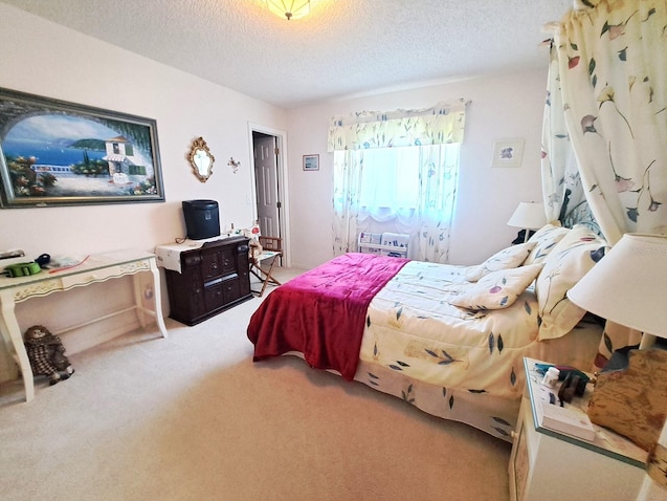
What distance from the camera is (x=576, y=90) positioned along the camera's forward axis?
132 centimetres

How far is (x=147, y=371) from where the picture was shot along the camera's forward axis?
2.04 metres

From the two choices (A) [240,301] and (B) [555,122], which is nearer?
(B) [555,122]

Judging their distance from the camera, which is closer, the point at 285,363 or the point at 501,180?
the point at 285,363

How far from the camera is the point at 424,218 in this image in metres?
3.45

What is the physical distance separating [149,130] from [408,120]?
2.85 m

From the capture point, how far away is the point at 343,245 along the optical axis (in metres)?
4.07

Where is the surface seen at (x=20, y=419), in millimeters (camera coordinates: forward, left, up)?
(1600, 1873, -1013)

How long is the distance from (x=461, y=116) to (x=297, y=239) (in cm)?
290

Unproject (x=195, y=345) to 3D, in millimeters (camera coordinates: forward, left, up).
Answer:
(2376, 1229, -844)

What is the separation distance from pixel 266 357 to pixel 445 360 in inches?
53.9

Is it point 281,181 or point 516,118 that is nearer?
point 516,118

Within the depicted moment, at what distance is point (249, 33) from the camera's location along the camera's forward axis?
2090 millimetres

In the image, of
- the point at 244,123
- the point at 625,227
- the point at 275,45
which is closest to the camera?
the point at 625,227

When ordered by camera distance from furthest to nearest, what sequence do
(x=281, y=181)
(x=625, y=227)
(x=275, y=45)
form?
(x=281, y=181) → (x=275, y=45) → (x=625, y=227)

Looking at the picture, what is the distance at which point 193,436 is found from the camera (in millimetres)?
1501

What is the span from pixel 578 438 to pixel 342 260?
2.08m

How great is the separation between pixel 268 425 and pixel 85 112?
276cm

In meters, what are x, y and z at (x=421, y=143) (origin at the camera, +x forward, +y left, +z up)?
(3.28, -1.08, 1.32)

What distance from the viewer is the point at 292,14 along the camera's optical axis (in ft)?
5.67

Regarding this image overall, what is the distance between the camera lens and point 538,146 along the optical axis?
2835mm

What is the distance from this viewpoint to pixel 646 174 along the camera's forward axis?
3.60 ft

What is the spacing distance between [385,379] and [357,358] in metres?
0.23
